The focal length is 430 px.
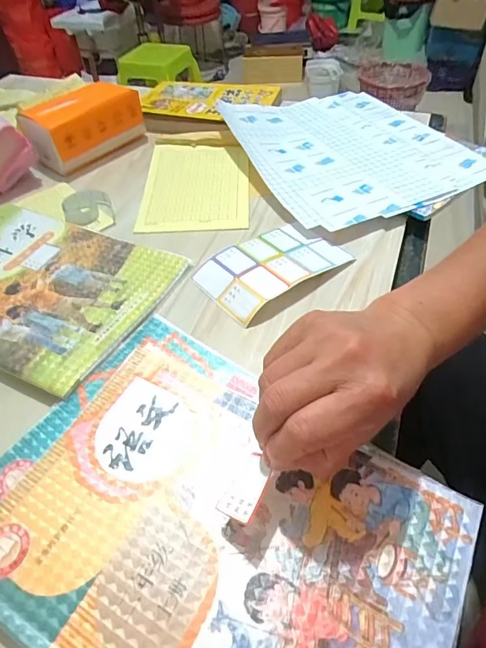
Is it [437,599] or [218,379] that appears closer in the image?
[437,599]

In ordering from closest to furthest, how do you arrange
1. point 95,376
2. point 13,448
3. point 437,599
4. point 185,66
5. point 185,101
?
point 437,599
point 13,448
point 95,376
point 185,101
point 185,66

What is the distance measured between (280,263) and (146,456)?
22.2cm

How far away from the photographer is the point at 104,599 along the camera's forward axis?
0.761ft

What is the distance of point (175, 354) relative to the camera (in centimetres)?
34.3

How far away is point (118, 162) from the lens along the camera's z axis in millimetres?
591

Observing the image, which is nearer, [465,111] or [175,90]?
[175,90]

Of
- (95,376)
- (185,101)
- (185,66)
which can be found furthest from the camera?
(185,66)

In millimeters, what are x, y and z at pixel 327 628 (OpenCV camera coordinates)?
(43, 156, 219)

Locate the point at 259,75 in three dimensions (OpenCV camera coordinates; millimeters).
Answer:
(90, -1328, 2275)

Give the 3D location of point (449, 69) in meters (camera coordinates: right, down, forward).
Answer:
(0.960, -1.186, 1.986)

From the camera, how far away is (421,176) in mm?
506

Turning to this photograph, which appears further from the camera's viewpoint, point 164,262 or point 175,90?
point 175,90

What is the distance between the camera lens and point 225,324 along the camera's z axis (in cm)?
38.8

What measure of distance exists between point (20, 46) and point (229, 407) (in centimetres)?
275.0

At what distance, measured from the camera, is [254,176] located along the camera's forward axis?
20.18 inches

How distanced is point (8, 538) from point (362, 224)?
15.88 inches

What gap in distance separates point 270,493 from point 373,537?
2.50 inches

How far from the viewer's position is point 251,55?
7.264 ft

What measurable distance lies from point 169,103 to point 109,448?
0.572m

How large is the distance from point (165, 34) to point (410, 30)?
1.314 meters

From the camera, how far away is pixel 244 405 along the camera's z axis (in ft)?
1.009

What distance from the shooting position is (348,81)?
6.855 feet
